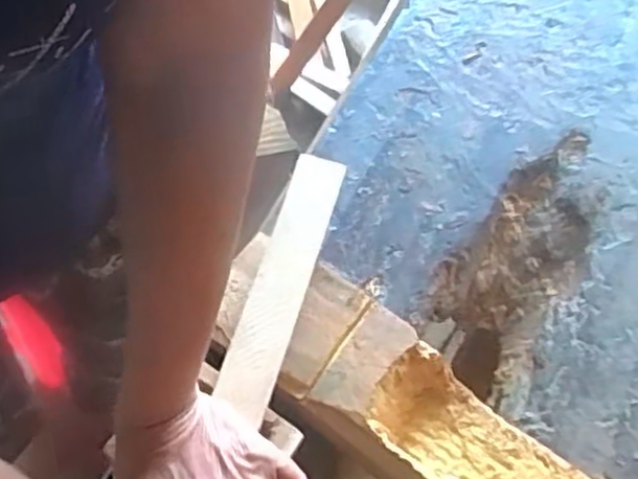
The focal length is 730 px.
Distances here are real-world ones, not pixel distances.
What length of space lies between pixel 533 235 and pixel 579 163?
0.079m

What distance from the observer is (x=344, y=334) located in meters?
0.519

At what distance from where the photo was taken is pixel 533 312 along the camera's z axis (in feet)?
2.104

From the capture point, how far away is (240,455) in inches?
16.65

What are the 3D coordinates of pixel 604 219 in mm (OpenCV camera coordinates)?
(229, -20, 658)

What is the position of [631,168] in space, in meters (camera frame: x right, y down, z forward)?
(0.258, -0.063, 0.675)

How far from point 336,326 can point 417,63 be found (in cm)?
30.4

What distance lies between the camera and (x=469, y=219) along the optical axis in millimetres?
631

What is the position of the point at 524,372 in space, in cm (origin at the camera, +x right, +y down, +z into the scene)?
(15.2, 10.1, 60.9)

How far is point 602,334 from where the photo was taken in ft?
1.981

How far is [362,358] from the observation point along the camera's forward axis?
0.514m

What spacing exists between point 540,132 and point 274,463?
0.403 m

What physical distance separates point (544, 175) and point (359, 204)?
170 mm

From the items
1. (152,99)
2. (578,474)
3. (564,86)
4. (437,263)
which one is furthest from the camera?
(564,86)

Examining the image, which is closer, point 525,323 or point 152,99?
point 152,99

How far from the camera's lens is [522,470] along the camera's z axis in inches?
20.81

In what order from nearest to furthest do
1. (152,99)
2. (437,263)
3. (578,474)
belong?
(152,99) < (578,474) < (437,263)

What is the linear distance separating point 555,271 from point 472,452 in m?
0.190

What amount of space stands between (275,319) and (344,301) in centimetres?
6.1

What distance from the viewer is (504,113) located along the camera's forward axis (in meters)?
0.688

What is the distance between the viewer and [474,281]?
2.090 feet
